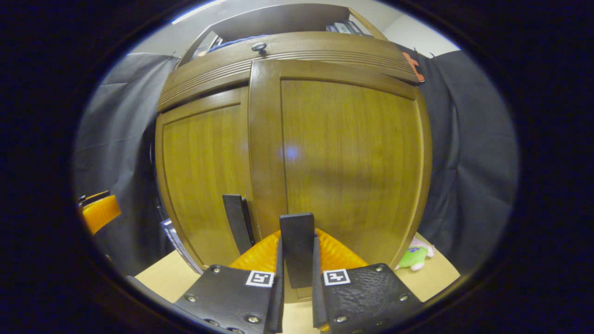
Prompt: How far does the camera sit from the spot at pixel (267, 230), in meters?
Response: 0.146

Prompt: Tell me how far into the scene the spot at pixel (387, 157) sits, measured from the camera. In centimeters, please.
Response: 15.5

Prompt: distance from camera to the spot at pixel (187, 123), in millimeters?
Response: 195

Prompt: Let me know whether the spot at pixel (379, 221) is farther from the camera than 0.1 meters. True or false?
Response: True.

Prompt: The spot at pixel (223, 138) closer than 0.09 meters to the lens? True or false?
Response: False.

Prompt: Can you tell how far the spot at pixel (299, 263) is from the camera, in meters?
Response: 0.117

